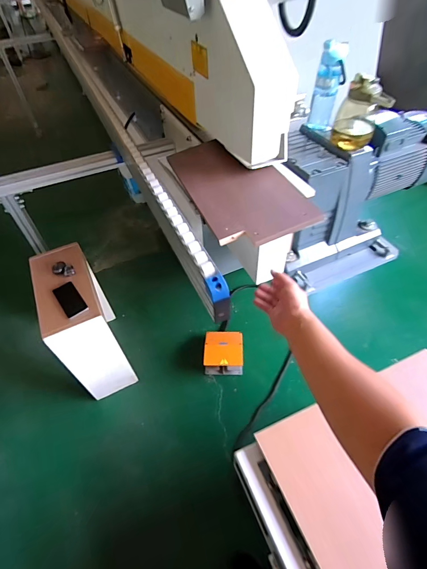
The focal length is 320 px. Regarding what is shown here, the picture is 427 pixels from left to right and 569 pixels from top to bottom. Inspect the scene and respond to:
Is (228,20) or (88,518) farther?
(88,518)

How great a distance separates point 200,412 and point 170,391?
0.17 m

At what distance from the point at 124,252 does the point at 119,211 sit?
1.285ft

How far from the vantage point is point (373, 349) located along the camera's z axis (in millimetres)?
1432

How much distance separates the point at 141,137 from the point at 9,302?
52.12 inches

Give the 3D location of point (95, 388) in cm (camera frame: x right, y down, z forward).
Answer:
(-49.2, 43.3, 131.7)

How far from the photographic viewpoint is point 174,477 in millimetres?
1205

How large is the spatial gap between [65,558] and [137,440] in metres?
0.41

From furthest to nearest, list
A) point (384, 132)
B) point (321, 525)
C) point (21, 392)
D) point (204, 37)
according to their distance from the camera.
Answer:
point (21, 392) → point (384, 132) → point (204, 37) → point (321, 525)

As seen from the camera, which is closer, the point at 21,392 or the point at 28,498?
the point at 28,498

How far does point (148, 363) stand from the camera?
5.047ft

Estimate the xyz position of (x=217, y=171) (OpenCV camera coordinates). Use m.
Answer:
(0.011, -0.313, 0.876)

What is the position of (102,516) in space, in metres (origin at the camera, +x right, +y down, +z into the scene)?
(-0.392, 0.818, 1.116)

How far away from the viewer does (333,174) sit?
2.975 feet

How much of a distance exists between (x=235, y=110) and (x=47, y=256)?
35.16 inches

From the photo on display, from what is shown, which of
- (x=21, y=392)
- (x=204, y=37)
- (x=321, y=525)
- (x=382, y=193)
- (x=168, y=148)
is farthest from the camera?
(x=21, y=392)

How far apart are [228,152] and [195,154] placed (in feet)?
0.32

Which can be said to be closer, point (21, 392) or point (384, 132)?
point (384, 132)

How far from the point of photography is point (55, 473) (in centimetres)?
125.7

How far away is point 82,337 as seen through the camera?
43.33 inches

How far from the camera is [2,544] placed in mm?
1116

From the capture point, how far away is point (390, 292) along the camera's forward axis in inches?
57.82

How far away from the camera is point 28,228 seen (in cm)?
132.7
